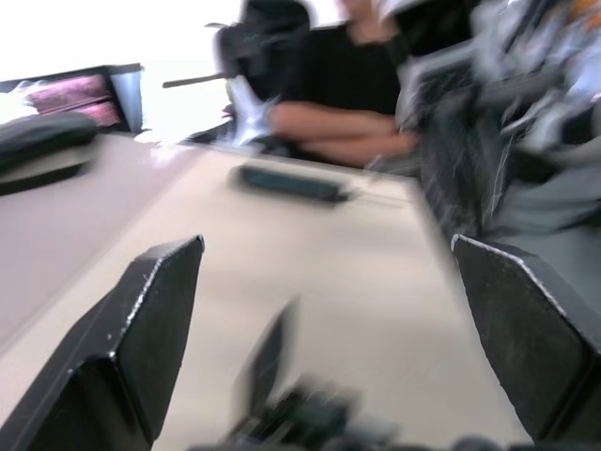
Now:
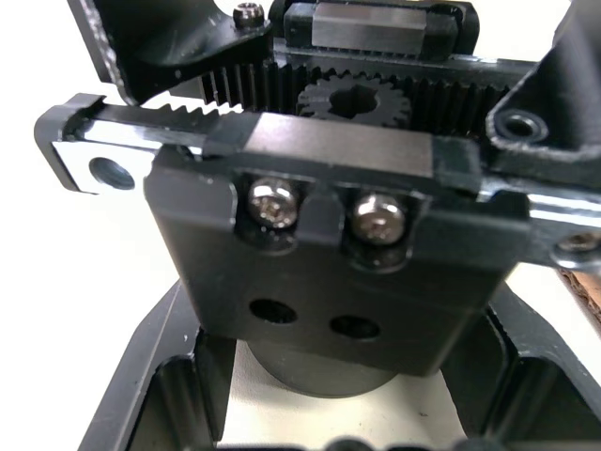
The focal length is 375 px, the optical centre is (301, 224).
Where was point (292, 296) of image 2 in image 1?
out of view
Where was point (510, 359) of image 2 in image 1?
out of view
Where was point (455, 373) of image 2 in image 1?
out of view
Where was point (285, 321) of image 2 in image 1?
out of view
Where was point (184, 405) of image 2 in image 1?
on the gripper
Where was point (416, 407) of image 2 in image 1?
out of view
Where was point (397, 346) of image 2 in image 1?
out of view
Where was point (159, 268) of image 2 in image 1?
out of view
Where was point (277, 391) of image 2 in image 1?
out of view
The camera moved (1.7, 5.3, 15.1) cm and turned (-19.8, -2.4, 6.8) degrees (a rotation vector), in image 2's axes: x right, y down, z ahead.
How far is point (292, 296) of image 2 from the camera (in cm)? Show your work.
In image 1: out of view, so can't triangulate
Estimated depth ≈ 5.2 cm
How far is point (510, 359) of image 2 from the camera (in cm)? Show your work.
In image 1: out of view, so can't triangulate
Estimated depth ≈ 6.4 cm
